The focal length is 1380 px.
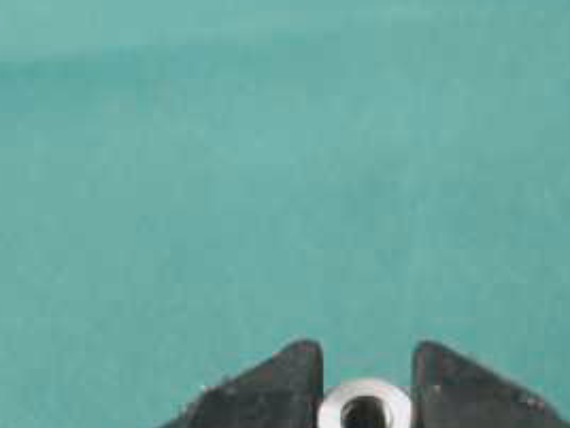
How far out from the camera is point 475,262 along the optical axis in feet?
0.941

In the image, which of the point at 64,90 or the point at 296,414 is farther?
the point at 64,90

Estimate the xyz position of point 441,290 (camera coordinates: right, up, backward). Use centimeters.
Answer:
(3.2, -1.6, -28.3)

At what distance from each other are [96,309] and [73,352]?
0.036 feet

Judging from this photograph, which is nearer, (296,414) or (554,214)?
(296,414)

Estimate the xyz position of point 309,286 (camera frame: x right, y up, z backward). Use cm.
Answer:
(0.5, -1.5, -28.6)

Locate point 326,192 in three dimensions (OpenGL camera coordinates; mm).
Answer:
(9, 5, -300)

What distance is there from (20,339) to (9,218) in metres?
0.031

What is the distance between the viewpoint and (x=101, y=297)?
28.7 centimetres

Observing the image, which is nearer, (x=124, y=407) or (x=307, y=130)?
(x=124, y=407)

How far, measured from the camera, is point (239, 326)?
0.921ft

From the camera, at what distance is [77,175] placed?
0.306 meters

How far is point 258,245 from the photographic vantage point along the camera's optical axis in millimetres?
293

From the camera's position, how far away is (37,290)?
28.9 cm

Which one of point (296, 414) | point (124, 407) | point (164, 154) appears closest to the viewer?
point (296, 414)

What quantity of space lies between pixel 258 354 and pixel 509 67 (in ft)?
0.307

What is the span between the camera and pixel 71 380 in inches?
10.85

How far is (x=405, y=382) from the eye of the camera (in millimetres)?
271

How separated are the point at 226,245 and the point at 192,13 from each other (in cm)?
6.8

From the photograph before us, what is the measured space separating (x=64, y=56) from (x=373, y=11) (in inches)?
2.86

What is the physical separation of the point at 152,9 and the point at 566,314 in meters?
0.125

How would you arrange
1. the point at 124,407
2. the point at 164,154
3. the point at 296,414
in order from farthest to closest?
the point at 164,154 > the point at 124,407 > the point at 296,414

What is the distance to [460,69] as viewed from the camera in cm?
31.8
